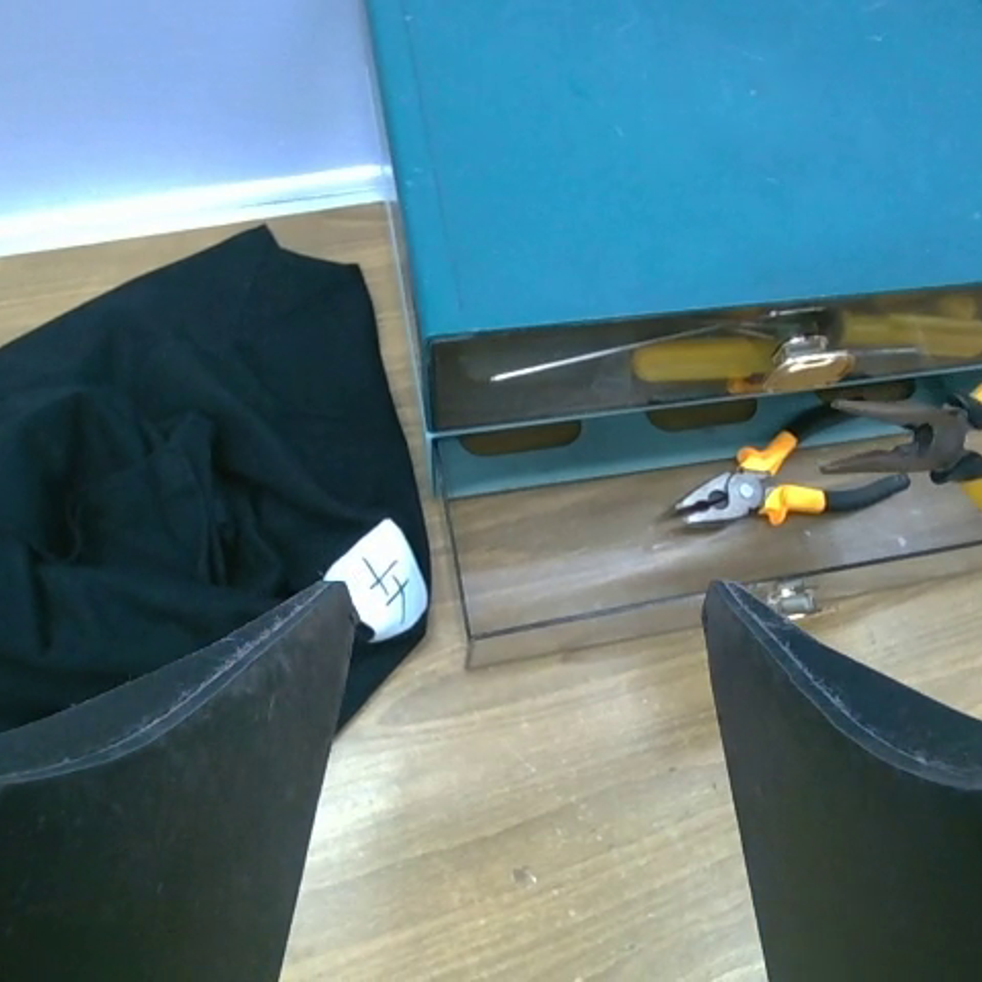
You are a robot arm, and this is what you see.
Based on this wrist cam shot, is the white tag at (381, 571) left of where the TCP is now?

yes

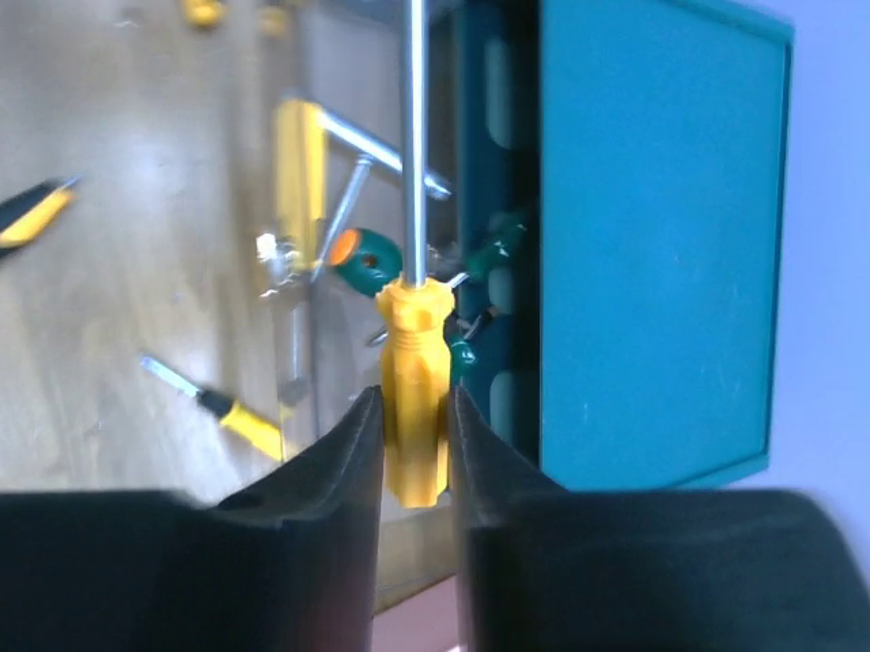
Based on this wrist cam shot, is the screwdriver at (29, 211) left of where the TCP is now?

yes

